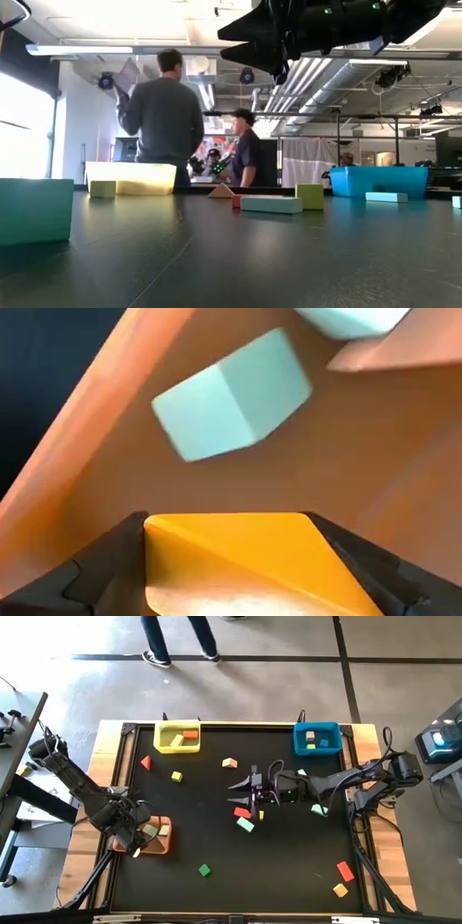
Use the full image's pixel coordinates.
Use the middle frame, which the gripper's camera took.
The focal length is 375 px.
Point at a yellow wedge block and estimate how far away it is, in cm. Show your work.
Location: (244, 561)
Edge pixels: (145, 591), (364, 591)
Size in pixels = 364 - 145 = 219 px
Actual size ~ 4.8 cm
Depth = focal length * actual size / size in pixels = 375 * 4.8 / 219 = 8.2 cm
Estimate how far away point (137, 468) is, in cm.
15.4
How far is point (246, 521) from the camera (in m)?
0.091
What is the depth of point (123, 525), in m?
0.093
